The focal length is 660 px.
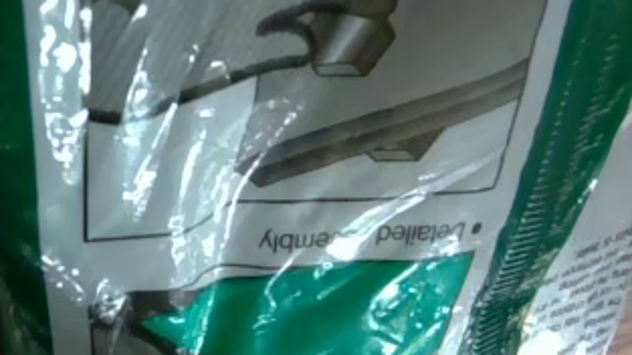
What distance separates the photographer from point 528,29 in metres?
0.085

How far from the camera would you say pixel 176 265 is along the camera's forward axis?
7.5 centimetres

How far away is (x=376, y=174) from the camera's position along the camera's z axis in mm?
84

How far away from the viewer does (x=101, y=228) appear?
0.068 meters

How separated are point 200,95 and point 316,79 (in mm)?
14

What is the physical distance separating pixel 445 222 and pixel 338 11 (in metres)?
0.035

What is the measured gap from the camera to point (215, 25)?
0.066 meters

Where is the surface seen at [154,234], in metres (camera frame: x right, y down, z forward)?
(-0.018, 0.006, 0.071)

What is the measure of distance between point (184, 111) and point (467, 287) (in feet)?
0.183

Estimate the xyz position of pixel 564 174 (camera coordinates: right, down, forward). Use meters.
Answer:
(0.035, 0.000, 0.104)

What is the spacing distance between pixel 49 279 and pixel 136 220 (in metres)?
0.012

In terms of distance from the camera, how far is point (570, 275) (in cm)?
12.2

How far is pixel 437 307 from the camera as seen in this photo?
10.1cm

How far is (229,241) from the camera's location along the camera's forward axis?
78mm

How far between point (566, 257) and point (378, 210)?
0.047 metres

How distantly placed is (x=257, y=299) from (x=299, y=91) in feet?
0.090

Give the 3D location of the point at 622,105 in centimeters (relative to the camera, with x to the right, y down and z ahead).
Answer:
(4.3, -1.0, 10.5)

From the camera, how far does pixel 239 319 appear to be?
0.275 ft

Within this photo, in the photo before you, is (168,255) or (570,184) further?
(570,184)

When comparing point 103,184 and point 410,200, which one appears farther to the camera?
point 410,200
